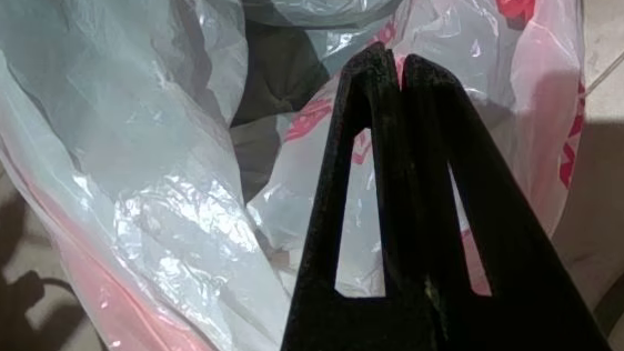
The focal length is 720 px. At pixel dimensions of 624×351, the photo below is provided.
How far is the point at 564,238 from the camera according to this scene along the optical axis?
0.480 m

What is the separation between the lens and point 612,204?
0.468 meters

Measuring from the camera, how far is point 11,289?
64.4 cm

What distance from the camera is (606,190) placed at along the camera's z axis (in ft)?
1.540
